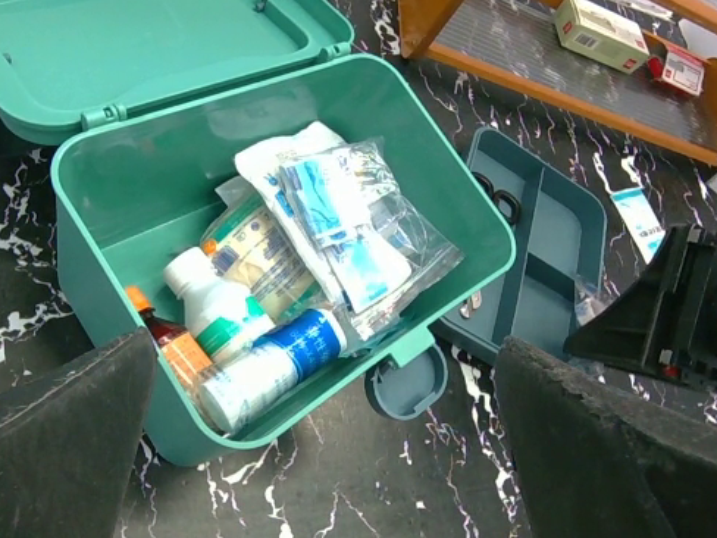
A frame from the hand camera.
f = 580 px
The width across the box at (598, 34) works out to 0.058 m.
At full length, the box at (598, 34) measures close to 0.125 m.
